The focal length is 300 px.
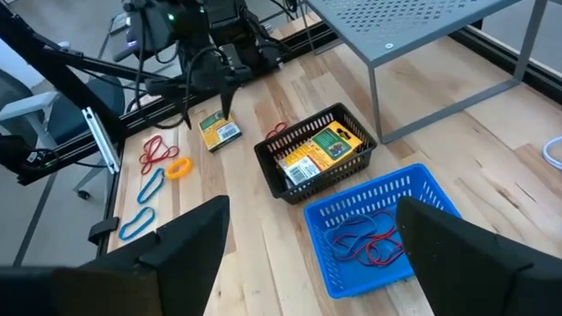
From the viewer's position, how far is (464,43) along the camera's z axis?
525 mm

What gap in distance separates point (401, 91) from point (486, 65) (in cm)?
14.1

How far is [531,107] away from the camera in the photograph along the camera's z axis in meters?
0.41

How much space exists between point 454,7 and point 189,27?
35.5 centimetres

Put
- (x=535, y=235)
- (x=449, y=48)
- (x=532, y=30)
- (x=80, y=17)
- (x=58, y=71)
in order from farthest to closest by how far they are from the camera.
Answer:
1. (x=80, y=17)
2. (x=58, y=71)
3. (x=449, y=48)
4. (x=532, y=30)
5. (x=535, y=235)

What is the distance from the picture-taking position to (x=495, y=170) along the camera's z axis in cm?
36.8

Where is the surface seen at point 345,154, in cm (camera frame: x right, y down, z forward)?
(9.3, -0.5, 42.3)

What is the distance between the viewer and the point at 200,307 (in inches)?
3.22

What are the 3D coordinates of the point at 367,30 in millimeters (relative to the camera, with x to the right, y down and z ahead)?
(114, -167, 383)

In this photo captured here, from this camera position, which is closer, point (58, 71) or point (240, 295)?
point (240, 295)

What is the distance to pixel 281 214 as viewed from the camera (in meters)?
0.44

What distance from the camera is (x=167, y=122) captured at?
695 millimetres

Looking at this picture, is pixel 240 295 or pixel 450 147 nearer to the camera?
pixel 240 295

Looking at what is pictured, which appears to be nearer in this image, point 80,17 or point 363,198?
point 363,198

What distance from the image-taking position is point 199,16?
17.66 inches

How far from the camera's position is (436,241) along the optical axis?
0.08m

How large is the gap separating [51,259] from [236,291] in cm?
185.8

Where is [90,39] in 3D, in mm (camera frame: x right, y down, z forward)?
(-2051, -1276, 3178)

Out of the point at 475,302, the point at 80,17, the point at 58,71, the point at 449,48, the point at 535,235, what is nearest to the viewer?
the point at 475,302

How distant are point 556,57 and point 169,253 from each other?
1966 mm

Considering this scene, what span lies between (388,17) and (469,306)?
399mm

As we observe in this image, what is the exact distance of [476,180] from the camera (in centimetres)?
36.9

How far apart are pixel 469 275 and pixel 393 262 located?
0.981 ft
